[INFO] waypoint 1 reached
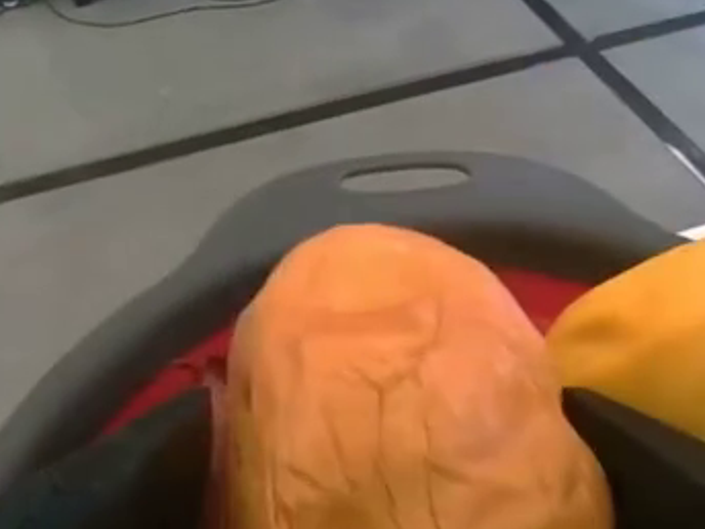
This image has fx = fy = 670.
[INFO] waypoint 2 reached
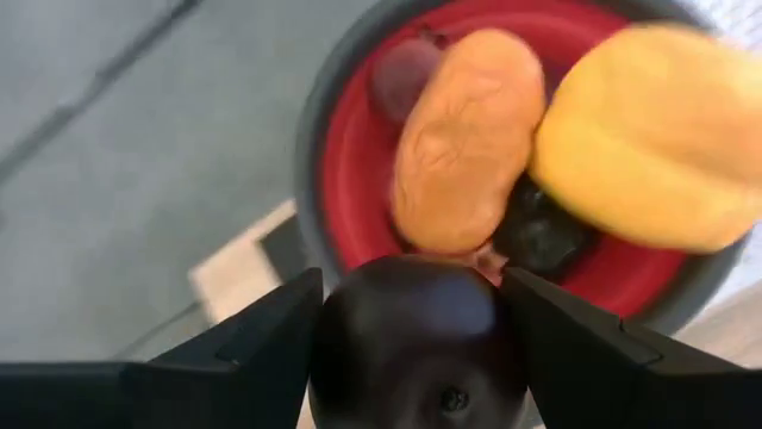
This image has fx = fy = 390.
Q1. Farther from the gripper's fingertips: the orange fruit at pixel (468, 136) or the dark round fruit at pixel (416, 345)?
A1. orange fruit

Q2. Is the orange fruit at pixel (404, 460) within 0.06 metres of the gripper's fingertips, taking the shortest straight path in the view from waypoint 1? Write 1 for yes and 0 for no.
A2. 1

